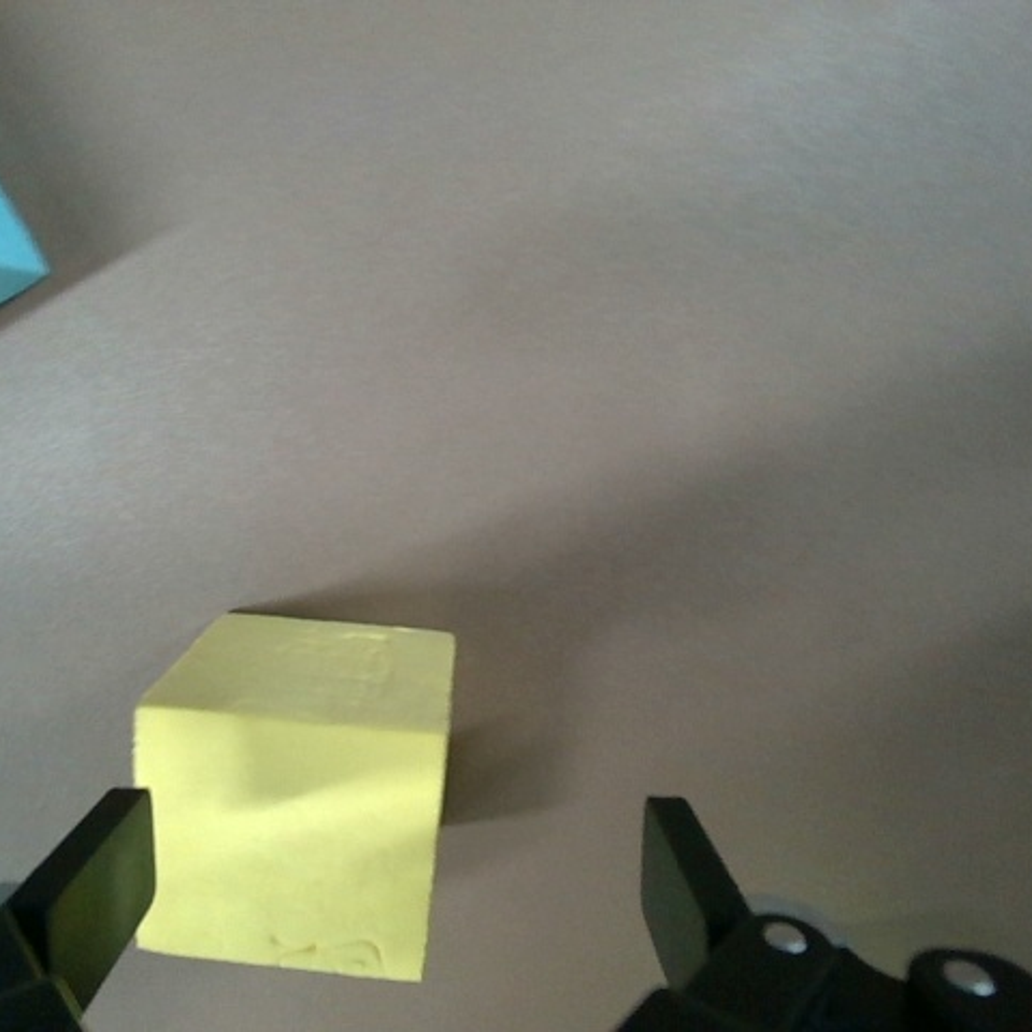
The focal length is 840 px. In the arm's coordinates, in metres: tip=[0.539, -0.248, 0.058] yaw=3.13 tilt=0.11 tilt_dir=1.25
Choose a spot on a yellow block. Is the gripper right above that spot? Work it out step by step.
Yellow block: at (289, 742)
Going straight down, the gripper lands at: (403, 819)
Gap right in the picture: about -0.022 m
Gap up in the picture: about 0.017 m
Picture right, in the arm's axes = (cos(yaw), sin(yaw)) = (cos(3.13), sin(3.13)) = (-1.000, 0.012)
Picture up, in the arm's axes = (-sin(yaw), cos(yaw)) = (-0.012, -1.000)
Move = gap right * picture right + gap up * picture up = -0.022 * (-1.000, 0.012) + 0.017 * (-0.012, -1.000) = (0.022, -0.017) m
Target = tip + move = (0.539, -0.248) + (0.022, -0.017) = (0.561, -0.265) m
Length of the move = sqrt(0.022^2 + (-0.017)^2) = 0.028 m
Lined up (within 0.02 m)? 0.028 >= 0.02, so no
